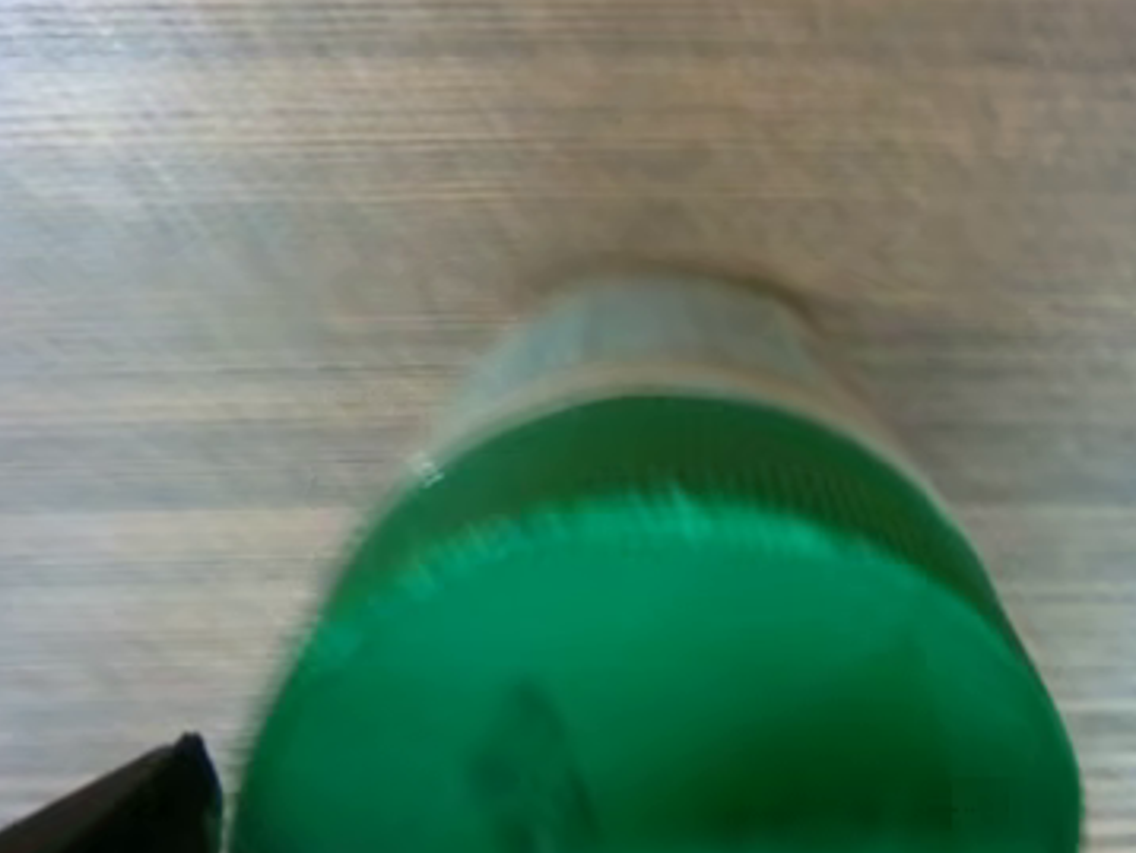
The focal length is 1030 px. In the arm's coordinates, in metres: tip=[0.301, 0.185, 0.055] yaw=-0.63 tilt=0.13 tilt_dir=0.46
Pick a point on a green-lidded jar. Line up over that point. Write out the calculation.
Green-lidded jar: pixel (664, 762)
Where the gripper would land: (711, 800)
Gap right in the picture: about -0.004 m
Gap up in the picture: about 0.018 m
Picture right, in the arm's axes = (cos(yaw), sin(yaw)) = (cos(-0.63), sin(-0.63)) = (0.808, -0.589)
Picture up, in the arm's axes = (-sin(yaw), cos(yaw)) = (0.589, 0.808)
Move = gap right * picture right + gap up * picture up = -0.004 * (0.808, -0.589) + 0.018 * (0.589, 0.808) = (0.007, 0.017) m
Goal = tip + move = (0.301, 0.185) + (0.007, 0.017) = (0.308, 0.202) m
Length of the move = sqrt(0.007^2 + 0.017^2) = 0.018 m
Lined up before the move (within 0.02 m)? 0.018 < 0.02, so yes
